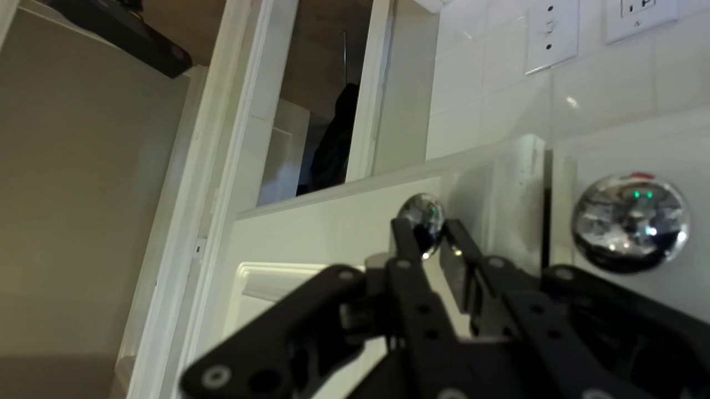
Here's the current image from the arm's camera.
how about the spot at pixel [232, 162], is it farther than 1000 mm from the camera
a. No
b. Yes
b
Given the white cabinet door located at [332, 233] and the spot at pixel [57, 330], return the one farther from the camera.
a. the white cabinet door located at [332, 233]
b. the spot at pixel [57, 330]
b
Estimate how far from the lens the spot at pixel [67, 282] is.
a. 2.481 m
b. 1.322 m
a
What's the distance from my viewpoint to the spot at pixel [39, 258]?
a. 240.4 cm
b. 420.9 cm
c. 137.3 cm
a
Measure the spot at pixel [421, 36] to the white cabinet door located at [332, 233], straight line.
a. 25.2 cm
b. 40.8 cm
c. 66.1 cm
c
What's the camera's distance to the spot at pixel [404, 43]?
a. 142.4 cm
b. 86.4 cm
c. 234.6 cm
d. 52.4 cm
b
